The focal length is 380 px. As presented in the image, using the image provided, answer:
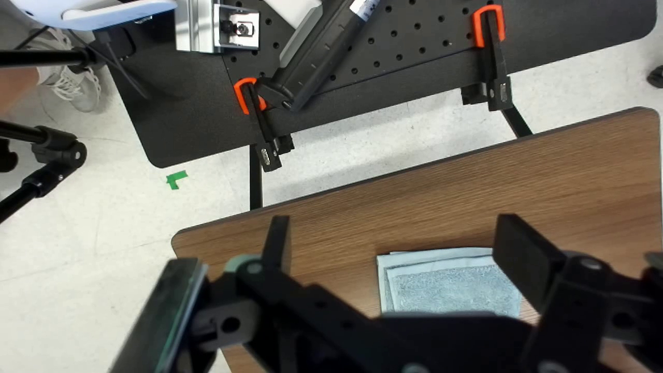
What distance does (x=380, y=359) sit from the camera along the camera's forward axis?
0.238ft

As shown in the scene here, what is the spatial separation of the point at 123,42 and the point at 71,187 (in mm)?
1103

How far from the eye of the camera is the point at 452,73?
0.442 meters

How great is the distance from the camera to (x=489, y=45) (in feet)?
1.347

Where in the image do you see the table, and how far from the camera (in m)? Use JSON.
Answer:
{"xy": [466, 192], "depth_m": 0.487}

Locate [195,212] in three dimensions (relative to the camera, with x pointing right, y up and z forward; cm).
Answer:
(-47.5, -8.8, 132.6)

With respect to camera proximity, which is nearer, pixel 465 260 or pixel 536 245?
pixel 536 245

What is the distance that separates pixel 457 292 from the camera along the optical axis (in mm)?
514

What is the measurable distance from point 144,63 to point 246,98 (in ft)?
0.426

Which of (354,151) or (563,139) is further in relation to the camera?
(354,151)

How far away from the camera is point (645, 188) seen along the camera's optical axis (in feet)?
1.550

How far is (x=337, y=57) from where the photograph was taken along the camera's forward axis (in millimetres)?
402

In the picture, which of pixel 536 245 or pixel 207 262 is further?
pixel 207 262

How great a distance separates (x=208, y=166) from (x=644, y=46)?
1.279 m

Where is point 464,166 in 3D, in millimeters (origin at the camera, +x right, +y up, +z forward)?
(167, 26, 477)

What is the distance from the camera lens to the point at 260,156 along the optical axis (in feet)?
1.442

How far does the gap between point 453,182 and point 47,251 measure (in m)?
1.513

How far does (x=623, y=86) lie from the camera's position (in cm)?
101.9
